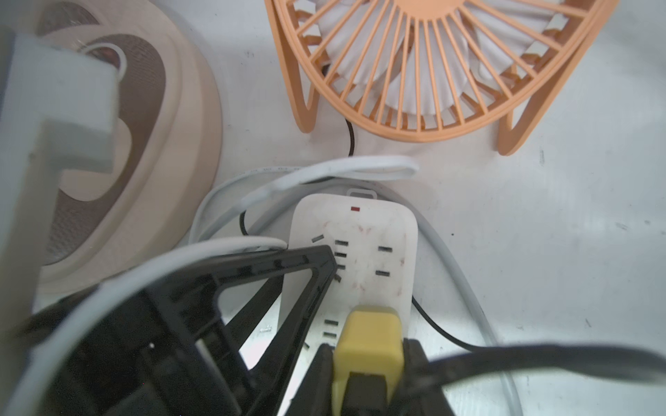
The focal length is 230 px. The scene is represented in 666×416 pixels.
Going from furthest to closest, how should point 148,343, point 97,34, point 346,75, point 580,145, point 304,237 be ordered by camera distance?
1. point 97,34
2. point 580,145
3. point 304,237
4. point 346,75
5. point 148,343

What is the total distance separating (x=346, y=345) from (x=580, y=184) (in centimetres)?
18.5

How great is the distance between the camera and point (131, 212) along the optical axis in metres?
0.17

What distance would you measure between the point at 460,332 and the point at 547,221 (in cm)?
9.0

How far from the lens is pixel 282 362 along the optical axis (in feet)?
0.32

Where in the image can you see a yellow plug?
(367, 324)

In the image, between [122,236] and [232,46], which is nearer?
[122,236]

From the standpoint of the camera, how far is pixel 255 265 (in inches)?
4.03

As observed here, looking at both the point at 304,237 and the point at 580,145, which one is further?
the point at 580,145

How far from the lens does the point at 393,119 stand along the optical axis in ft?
0.39

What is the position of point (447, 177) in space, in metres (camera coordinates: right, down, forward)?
(0.076, -0.022, 0.163)

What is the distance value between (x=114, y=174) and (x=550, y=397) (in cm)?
31.9

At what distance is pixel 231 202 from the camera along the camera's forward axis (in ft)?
0.58

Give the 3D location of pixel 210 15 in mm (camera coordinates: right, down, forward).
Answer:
(-107, -153, 194)

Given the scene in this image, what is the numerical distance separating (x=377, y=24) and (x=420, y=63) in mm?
25

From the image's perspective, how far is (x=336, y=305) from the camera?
132 millimetres

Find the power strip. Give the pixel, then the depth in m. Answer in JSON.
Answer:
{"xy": [381, 234], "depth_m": 0.134}

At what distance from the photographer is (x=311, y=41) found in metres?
0.11

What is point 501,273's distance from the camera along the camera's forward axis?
0.15 m

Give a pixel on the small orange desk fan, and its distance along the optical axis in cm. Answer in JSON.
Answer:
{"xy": [432, 54], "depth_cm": 10.5}
